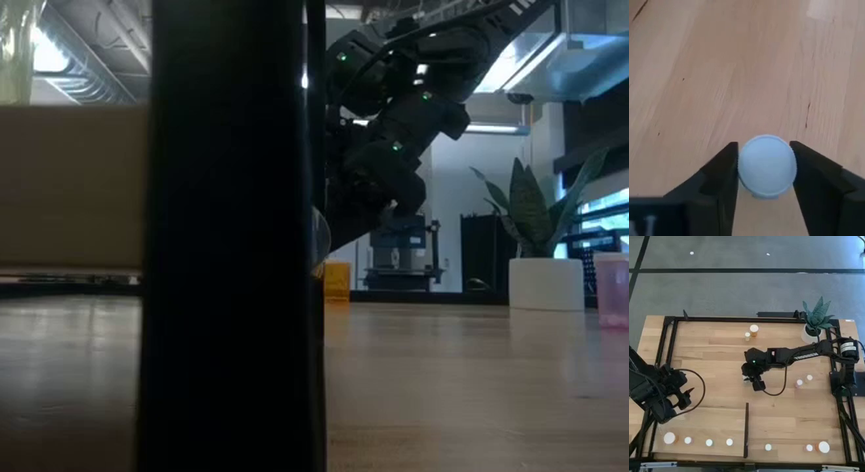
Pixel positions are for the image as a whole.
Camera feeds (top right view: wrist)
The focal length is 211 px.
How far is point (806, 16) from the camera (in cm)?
19.5
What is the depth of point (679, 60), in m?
0.175
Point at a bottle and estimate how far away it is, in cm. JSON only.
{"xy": [765, 166], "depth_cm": 9.1}
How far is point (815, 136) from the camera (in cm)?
16.0
